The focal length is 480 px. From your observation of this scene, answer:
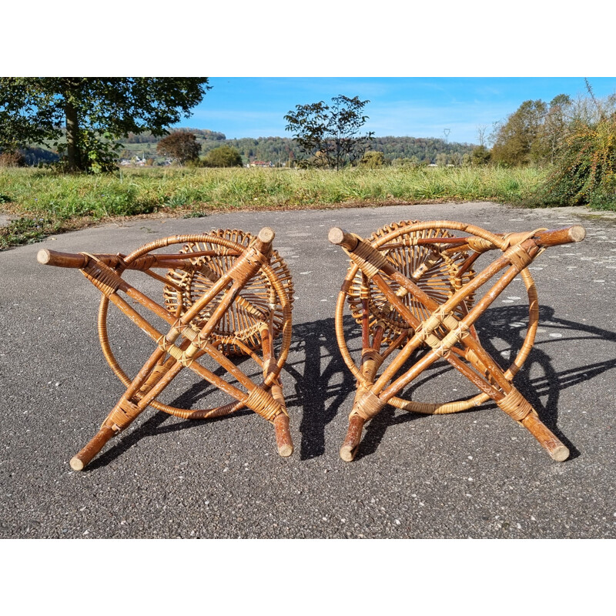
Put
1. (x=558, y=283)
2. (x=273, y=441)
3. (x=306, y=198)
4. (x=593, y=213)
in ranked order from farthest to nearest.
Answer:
(x=306, y=198), (x=593, y=213), (x=558, y=283), (x=273, y=441)

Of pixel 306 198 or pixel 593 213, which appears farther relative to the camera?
pixel 306 198

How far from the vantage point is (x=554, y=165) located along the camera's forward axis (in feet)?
29.0

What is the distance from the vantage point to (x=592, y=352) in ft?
9.62

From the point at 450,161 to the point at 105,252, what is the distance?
36.3 ft

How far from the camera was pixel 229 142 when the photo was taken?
78375mm

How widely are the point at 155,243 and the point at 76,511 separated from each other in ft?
3.47

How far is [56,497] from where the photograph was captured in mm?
1806

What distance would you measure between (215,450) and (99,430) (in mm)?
556

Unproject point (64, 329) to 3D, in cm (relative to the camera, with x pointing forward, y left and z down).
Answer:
(354, 178, 16)

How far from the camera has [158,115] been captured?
16875 millimetres

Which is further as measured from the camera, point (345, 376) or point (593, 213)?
point (593, 213)

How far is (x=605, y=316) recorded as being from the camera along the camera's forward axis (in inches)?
139

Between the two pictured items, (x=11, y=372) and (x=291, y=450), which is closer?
(x=291, y=450)

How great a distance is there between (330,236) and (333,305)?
2.33 m

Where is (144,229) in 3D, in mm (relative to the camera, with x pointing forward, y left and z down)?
(7613, 2570, -1240)

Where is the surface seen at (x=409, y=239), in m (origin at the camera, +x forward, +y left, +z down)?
(2.38, -0.50, -0.33)

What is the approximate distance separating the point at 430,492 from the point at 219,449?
88 cm

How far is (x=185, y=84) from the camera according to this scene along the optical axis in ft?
54.6

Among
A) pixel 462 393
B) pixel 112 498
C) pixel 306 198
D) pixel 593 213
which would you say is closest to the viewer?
pixel 112 498

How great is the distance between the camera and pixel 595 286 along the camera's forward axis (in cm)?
428

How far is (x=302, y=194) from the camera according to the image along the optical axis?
393 inches

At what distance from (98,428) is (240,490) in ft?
2.85
